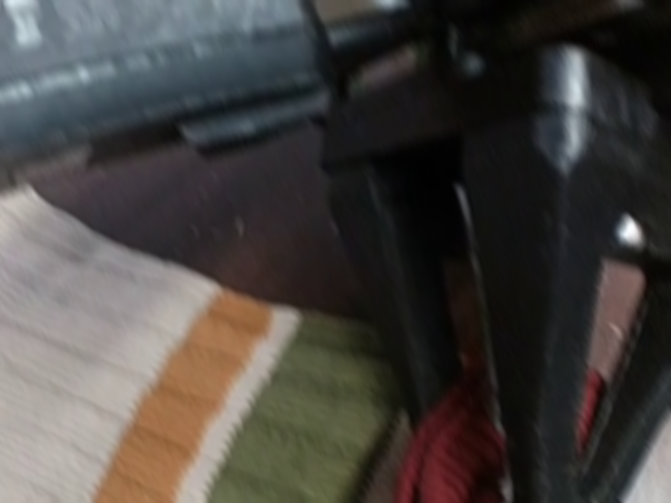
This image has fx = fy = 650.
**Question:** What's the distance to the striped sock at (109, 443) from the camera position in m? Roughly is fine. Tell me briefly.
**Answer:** Looks like 0.13 m.

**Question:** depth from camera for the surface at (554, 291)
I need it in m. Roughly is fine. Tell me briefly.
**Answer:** Roughly 0.09 m.

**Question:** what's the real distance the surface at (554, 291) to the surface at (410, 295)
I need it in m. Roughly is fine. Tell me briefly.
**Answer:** That's roughly 0.04 m.

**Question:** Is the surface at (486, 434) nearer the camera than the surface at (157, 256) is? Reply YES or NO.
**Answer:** YES

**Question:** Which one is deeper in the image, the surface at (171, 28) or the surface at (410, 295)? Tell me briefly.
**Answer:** Probably the surface at (410, 295).

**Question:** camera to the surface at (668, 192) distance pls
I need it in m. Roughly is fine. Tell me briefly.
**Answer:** The surface at (668, 192) sits about 0.09 m away.

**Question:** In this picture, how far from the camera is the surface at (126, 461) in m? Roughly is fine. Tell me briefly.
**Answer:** Roughly 0.13 m from the viewpoint.

